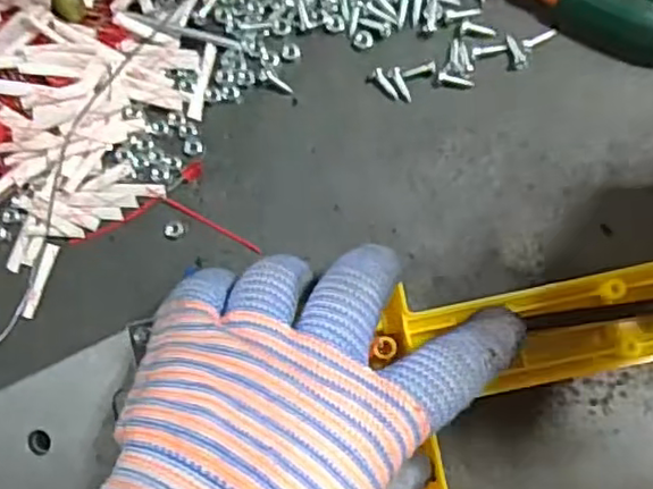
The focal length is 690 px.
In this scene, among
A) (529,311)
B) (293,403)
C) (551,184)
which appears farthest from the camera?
(551,184)

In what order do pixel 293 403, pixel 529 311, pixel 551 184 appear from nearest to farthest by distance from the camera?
pixel 293 403 < pixel 529 311 < pixel 551 184

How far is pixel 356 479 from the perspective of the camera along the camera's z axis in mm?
182

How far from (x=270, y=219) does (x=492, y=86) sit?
3.93 inches

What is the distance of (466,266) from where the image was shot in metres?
0.27

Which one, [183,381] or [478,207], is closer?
[183,381]

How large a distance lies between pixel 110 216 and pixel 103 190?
0.01 metres

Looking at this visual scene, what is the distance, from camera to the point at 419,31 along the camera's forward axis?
29.3 centimetres

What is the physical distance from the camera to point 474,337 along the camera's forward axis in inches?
8.70

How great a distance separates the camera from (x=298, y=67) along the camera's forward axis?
295 millimetres

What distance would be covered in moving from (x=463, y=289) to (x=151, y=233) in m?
0.13

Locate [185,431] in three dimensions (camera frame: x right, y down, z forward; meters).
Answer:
(-0.038, 0.050, 0.179)

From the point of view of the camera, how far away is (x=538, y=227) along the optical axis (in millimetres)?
275

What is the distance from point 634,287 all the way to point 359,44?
0.458ft

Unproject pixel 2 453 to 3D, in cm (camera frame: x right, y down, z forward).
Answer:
(-11.9, 7.6, 23.6)

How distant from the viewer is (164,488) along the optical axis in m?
0.17

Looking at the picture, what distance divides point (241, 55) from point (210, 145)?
0.04 meters

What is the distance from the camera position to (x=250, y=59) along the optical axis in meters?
0.30

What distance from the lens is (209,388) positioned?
0.614 ft

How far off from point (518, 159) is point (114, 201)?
0.532ft

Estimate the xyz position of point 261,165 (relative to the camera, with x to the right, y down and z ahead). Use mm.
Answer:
(-27, -32, 288)

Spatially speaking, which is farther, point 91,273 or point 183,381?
point 91,273
